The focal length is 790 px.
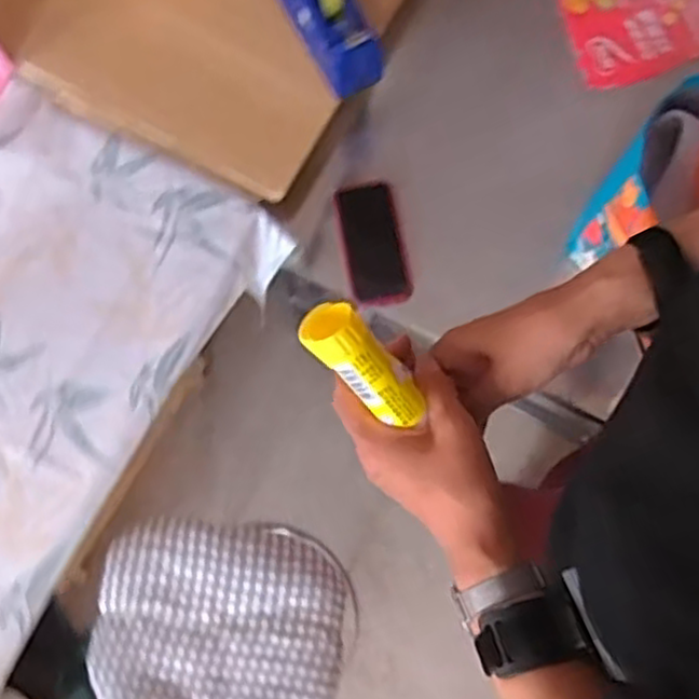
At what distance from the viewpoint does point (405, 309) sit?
3.739 ft

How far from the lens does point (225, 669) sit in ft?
3.133

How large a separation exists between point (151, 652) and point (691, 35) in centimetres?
113.7

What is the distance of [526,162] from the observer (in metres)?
1.175

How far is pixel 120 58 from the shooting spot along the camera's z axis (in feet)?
3.877

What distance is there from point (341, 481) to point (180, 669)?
65.8 centimetres

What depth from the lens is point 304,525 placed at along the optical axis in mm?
1519

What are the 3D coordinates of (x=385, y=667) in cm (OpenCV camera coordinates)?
(6.6, 58.4, 138.6)

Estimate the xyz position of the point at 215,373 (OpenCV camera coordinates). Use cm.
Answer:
(-26.7, 5.6, 157.0)

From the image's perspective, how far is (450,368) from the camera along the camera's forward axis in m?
0.509

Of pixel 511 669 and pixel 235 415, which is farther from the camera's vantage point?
pixel 235 415

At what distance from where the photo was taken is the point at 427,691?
138.1 centimetres

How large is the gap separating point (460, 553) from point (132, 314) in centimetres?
71.7

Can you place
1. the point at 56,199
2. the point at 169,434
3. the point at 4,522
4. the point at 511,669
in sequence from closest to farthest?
the point at 511,669 < the point at 4,522 < the point at 56,199 < the point at 169,434

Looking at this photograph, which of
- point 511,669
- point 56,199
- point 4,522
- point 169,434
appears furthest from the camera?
point 169,434

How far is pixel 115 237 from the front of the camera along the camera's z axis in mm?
1079

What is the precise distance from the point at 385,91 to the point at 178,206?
34.8 centimetres

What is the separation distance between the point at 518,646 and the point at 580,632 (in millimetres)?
35

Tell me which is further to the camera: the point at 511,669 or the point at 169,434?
the point at 169,434

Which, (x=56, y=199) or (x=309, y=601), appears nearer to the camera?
(x=309, y=601)

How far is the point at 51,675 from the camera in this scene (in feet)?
4.465

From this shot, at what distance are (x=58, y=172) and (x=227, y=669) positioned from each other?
0.699 m

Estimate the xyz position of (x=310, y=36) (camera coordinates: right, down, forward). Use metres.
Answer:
(-0.051, -0.404, 1.083)
